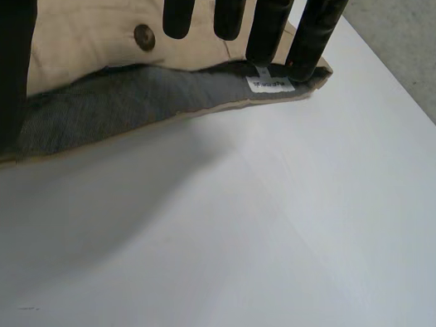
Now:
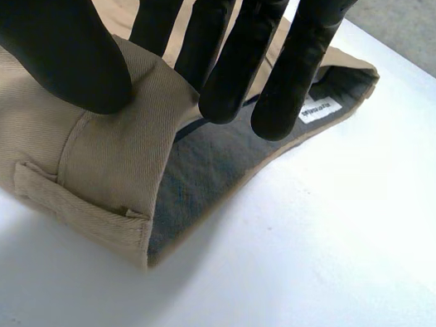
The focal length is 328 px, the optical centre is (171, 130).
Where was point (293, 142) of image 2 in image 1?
[234, 103]
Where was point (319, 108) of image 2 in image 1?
[273, 84]
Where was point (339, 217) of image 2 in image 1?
[252, 172]
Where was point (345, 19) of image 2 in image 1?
[342, 15]
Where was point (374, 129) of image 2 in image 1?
[320, 115]
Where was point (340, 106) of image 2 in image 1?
[293, 88]
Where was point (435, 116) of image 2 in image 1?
[387, 122]
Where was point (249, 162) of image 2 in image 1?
[184, 107]
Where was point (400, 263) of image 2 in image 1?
[292, 220]
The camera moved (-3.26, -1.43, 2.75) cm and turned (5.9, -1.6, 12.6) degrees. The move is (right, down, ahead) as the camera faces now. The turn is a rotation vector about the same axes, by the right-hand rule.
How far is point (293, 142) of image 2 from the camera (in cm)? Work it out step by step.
Match in image 1: (234, 103)
Lens distortion: small
Corrected for the turn = (234, 103) rotated by (-5.9, 1.6, -12.6) degrees = (239, 122)
Shift in x = 239 - 293 = -54 px
Pixels from centre = 239 - 171 = 68 px
Depth = (focal length * move right - pixels from centre * move ahead) / shift = (328 * (-3.26) - 68 * 2.75) / (-54) = (-1069.28 - 187) / (-54) = -1256.28 / (-54) = 23.3 cm
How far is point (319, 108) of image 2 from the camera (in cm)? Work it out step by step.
Match in image 1: (273, 84)
Lens distortion: small
Corrected for the turn = (273, 84) rotated by (-5.9, 1.6, -12.6) degrees = (273, 96)
Shift in x = 273 - 319 = -46 px
Pixels from centre = 273 - 171 = 102 px
Depth = (focal length * move right - pixels from centre * move ahead) / shift = (328 * (-3.26) - 102 * 2.75) / (-46) = (-1069.28 - 280.5) / (-46) = -1349.78 / (-46) = 29.3 cm
